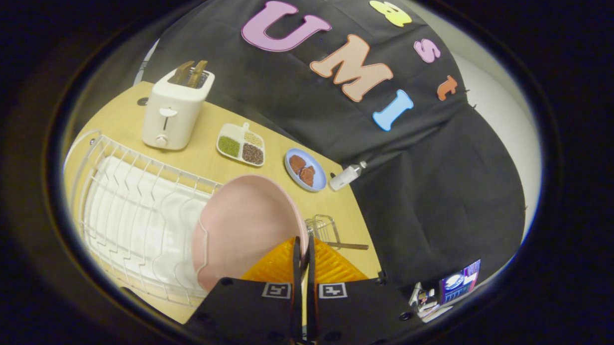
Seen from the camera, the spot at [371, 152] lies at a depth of 1093 mm.
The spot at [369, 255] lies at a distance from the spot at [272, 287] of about 702 mm.
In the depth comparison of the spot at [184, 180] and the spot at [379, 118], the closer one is the spot at [184, 180].
